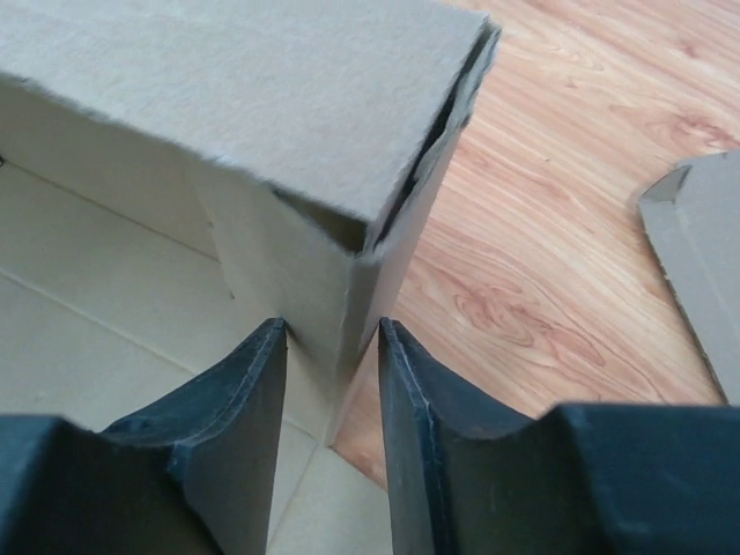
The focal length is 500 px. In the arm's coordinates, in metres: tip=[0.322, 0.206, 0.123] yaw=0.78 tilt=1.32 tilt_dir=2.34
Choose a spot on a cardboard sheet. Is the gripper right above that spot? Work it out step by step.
Cardboard sheet: pixel (734, 208)
Going straight down, the gripper lands at: (310, 334)
Error right in the picture ≈ 0.243 m
Error up in the picture ≈ 0.108 m
Picture right, in the arm's axes = (cos(yaw), sin(yaw)) = (cos(0.78), sin(0.78)) = (0.711, 0.703)
Picture up, in the arm's axes = (-sin(yaw), cos(yaw)) = (-0.703, 0.711)
Move = error right · picture right + error up · picture up = 0.243 · (0.711, 0.703) + 0.108 · (-0.703, 0.711) = (0.097, 0.248) m
New position = tip + move = (0.322, 0.206) + (0.097, 0.248) = (0.419, 0.454) m
Length of the move = √(0.097² + 0.248²) = 0.266 m
Lined up (within 0.02 m)? 0.266 ≥ 0.02, so no
